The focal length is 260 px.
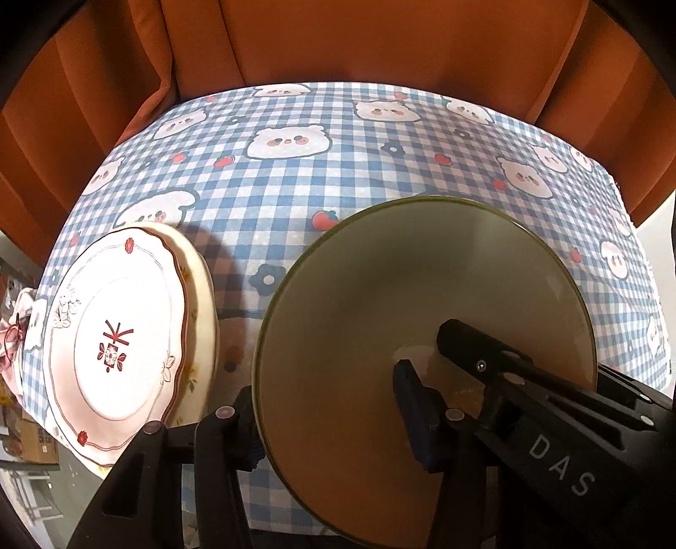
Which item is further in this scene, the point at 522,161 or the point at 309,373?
the point at 522,161

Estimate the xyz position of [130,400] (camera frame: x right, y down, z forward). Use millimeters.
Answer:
(-147, 73, 126)

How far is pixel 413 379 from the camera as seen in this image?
100 millimetres

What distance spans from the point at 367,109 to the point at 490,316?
35.0cm

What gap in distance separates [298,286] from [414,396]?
2.29 inches

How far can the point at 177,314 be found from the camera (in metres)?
0.13

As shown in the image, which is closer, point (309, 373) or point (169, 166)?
point (309, 373)

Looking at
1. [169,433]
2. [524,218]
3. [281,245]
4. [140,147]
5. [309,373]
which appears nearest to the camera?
[169,433]

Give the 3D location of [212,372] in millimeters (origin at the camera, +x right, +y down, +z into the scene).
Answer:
(-71, 43, 127)

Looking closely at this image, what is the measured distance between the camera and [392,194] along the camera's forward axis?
0.24 metres

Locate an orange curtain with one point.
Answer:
(338,42)

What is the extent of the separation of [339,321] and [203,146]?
1.044ft

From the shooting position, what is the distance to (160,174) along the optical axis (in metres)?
0.25

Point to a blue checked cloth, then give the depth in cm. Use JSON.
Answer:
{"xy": [338, 169], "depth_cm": 25.0}

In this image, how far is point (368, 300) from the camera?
0.11 metres

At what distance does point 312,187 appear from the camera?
237 mm

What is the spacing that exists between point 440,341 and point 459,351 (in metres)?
0.01

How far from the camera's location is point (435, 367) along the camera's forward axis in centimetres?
12.1

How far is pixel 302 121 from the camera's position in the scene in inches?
11.41
